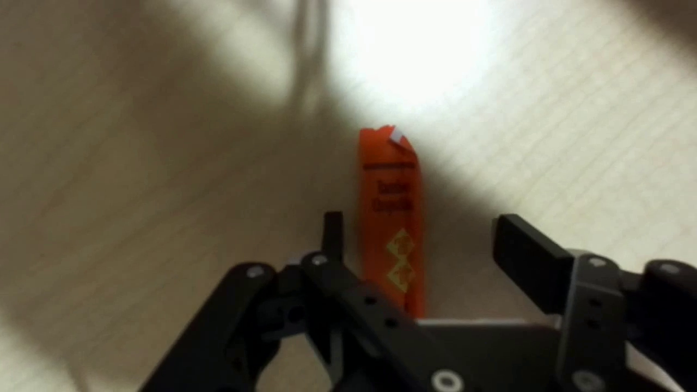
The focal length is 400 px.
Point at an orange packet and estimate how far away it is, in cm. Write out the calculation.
Position in the image: (390, 237)
Endpoints: (360, 222), (422, 221)
Size in pixels = sqrt((422 - 360)**2 + (222 - 221)**2) = 62 px
Physical size ~ 2.6 cm
Depth = focal length * physical size / size in pixels = 400 * 2.6 / 62 = 16.8 cm
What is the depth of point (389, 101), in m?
0.164
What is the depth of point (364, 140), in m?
0.165
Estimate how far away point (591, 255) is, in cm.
12.8
